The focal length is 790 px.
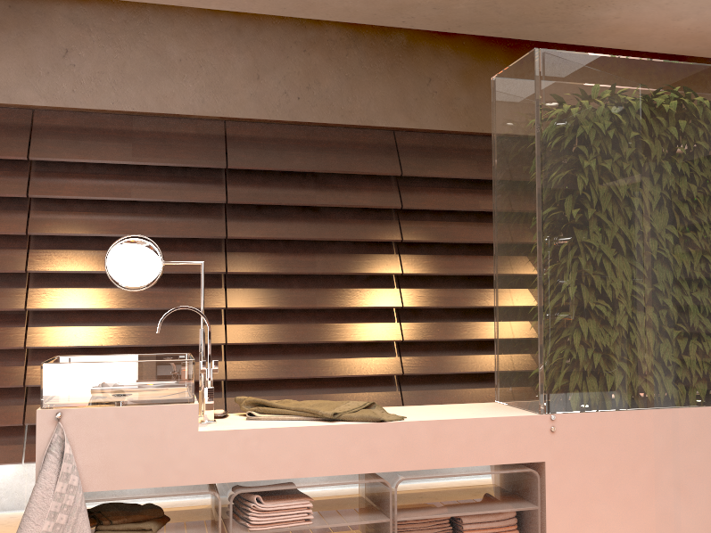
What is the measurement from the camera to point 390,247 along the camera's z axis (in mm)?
4560

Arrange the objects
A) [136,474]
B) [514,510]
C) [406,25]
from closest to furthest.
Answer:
[136,474], [514,510], [406,25]

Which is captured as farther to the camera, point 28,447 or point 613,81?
point 28,447

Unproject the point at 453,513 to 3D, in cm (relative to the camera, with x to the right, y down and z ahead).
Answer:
(30, 77, 244)

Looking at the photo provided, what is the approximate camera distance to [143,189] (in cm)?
419

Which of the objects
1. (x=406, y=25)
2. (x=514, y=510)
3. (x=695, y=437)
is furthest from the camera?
(x=406, y=25)

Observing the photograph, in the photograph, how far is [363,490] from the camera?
2.67 meters

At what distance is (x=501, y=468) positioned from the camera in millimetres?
2535

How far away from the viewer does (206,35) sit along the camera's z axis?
14.3ft

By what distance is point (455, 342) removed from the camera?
464cm

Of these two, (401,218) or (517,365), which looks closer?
(517,365)

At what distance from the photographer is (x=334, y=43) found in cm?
453

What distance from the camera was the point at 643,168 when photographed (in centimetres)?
266

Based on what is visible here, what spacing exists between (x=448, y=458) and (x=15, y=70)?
3075mm

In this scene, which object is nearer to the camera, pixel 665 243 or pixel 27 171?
pixel 665 243

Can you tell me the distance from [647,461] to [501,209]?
0.99 m

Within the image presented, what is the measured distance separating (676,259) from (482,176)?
2047mm

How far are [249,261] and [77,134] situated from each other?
110 centimetres

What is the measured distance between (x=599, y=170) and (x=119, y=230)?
254cm

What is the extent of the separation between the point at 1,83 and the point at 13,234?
773 millimetres

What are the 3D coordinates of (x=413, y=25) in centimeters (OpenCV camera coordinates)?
(32, -132, 433)

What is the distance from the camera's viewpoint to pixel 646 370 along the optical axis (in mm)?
2624

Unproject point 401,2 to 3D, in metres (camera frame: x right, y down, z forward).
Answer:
(0.24, -1.34, 4.01)
